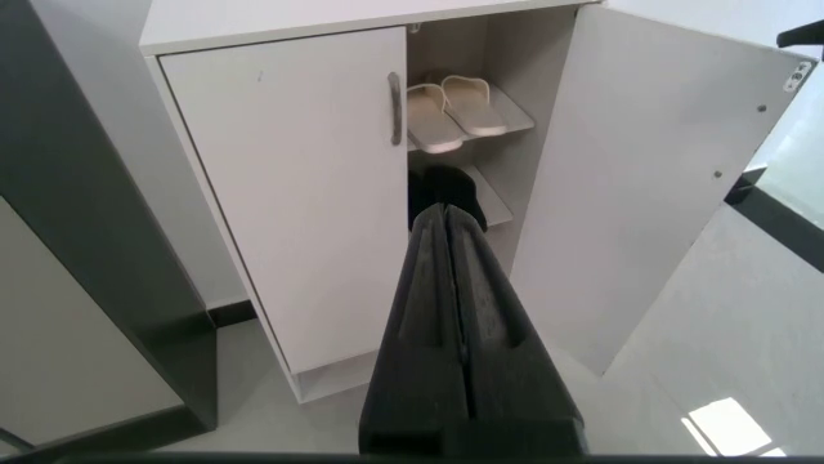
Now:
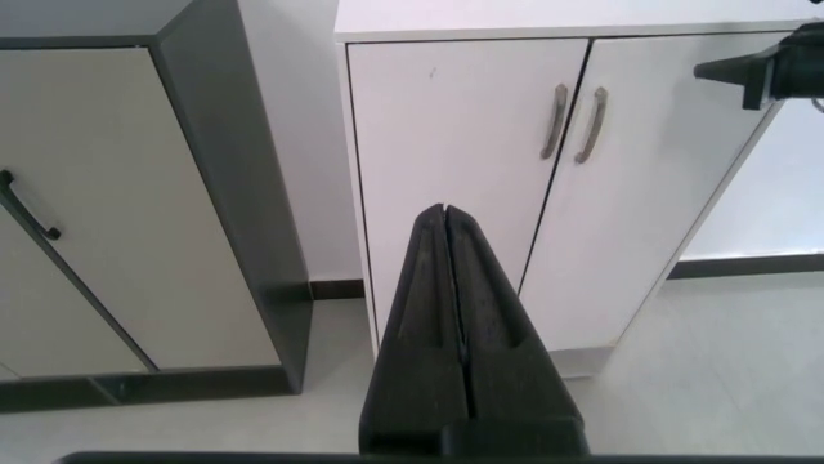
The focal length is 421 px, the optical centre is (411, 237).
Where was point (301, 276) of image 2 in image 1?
[197, 306]
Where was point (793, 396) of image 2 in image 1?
[664, 315]
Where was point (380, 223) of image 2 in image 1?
[249, 236]
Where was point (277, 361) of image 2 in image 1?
[179, 401]
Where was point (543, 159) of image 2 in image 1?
[395, 145]
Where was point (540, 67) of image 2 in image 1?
[366, 58]
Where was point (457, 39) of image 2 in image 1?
[275, 40]
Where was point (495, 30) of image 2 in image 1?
[311, 27]
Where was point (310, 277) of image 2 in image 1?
[207, 305]
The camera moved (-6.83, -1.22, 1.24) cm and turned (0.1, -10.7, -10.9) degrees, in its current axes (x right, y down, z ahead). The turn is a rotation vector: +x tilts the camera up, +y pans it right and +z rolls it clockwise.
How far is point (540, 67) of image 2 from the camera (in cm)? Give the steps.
In image 1: (366, 58)
Lens distortion: small
With the camera's turn undone = (366, 58) rotated by (-0.1, 10.7, 10.9) degrees = (479, 60)
Parallax in x = 479 - 540 = -61 px
Pixels from centre = 479 - 411 = 68 px
Depth = (focal length · move right - pixels from centre · move ahead) / parallax = (421 · (-6.83) - 68 · 1.24) / (-61) = (-2875.43 - 84.32) / (-61) = -2959.75 / (-61) = 48.5 cm
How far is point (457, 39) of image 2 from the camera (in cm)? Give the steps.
In image 1: (275, 40)
Lens distortion: small
With the camera's turn undone = (275, 40) rotated by (-0.1, 10.7, 10.9) degrees = (395, 33)
Parallax in x = 395 - 457 = -62 px
Pixels from centre = 395 - 411 = -16 px
Depth = (focal length · move right - pixels from centre · move ahead) / parallax = (421 · (-6.83) - (-16) · 1.24) / (-62) = (-2875.43 - (-19.84)) / (-62) = -2855.59 / (-62) = 46.1 cm
